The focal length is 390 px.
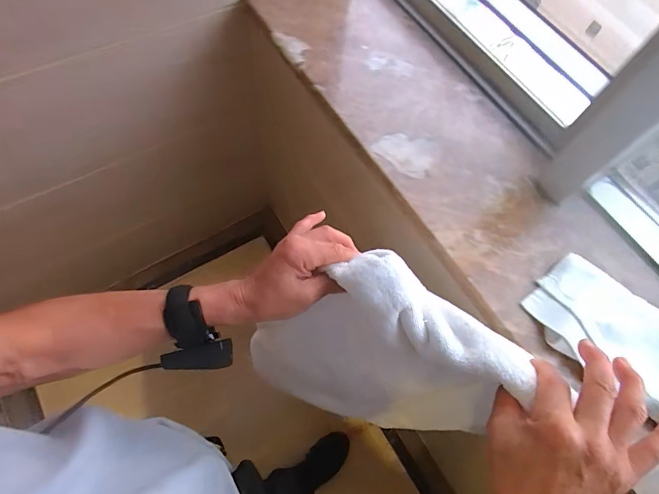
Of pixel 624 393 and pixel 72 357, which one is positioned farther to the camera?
pixel 72 357

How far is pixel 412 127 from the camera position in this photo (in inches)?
27.65

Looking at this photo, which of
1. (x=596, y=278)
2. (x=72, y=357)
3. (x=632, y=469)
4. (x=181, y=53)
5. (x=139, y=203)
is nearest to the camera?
(x=632, y=469)

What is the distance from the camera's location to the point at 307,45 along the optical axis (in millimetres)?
748

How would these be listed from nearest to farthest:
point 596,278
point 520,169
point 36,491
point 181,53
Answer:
point 36,491 < point 596,278 < point 520,169 < point 181,53

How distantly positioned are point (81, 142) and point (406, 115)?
0.690 m

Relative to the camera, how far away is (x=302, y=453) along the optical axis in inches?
46.25

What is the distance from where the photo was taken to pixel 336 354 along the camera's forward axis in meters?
0.459

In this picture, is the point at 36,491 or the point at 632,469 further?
the point at 632,469

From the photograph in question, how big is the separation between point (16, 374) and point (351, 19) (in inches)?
31.55

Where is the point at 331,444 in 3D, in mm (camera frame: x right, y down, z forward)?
(6, 598, 1195)

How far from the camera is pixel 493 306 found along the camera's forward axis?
1.877ft

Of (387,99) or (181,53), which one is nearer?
(387,99)

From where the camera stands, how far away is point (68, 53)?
27.08 inches

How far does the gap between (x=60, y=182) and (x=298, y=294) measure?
30.37 inches

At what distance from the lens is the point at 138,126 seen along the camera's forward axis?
0.921 meters

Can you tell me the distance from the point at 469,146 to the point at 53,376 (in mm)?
666

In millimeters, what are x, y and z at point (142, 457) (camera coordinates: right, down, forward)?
(-164, 186, 347)

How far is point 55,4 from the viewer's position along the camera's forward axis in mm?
638

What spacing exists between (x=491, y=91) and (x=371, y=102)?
24.7cm

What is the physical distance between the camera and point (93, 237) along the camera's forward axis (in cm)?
104.3

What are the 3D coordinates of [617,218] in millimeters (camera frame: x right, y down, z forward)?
(478, -47, 653)

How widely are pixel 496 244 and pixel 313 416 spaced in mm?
866
